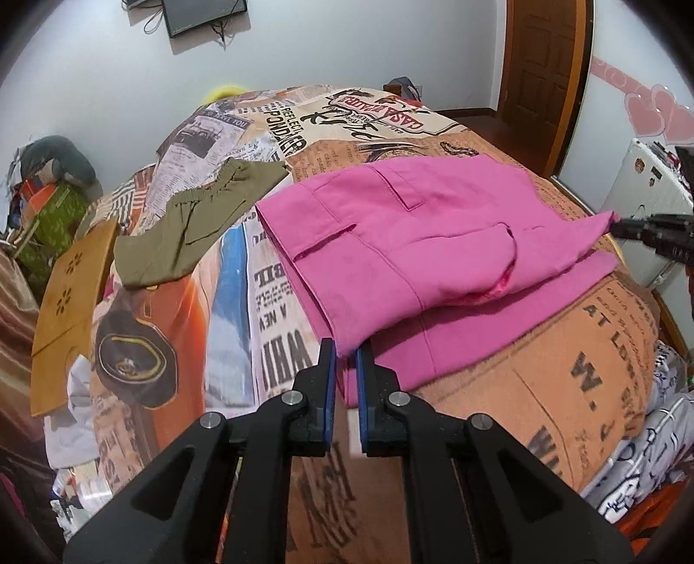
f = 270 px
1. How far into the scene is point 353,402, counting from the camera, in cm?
11.0 cm
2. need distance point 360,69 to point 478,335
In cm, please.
172.5 cm
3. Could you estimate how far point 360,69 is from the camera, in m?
1.249 m
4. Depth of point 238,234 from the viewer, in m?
0.250 m
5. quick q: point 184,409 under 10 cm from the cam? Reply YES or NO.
NO
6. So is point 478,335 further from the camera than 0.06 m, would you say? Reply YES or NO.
YES
